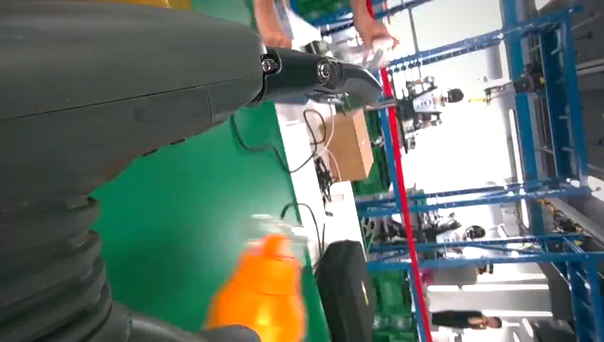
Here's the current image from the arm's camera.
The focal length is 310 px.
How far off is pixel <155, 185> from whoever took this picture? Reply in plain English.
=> The range from the camera to pixel <155, 185> is 0.351 meters.
